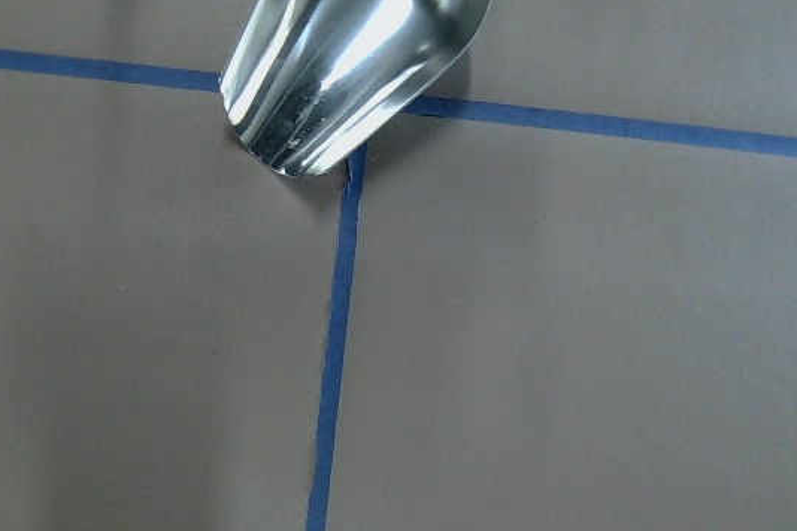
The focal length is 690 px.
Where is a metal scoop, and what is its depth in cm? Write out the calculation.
Position in the image: (344, 39)
Edge pixels: (226, 68), (445, 68)
Size in pixels = 445 − 226 = 219 px
Real size ≈ 10.7 cm
Depth = focal length × real size / size in pixels = 690 × 10.7 / 219 = 33.7 cm
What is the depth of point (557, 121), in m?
0.358
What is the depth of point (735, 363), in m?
0.361
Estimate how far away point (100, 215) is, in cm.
35.7
